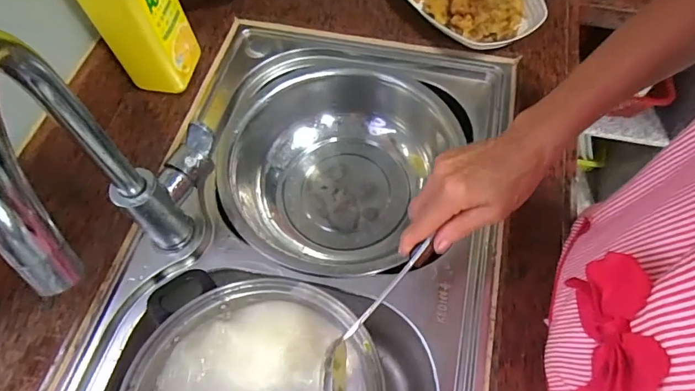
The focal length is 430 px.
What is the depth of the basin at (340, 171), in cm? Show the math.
Edges: (217, 140), (466, 140)
True size: about 35.7 cm
Size in pixels = 466 - 217 = 249 px
Distance = focal length * true size / size in pixels = 430 * 35.7 / 249 = 61.7 cm
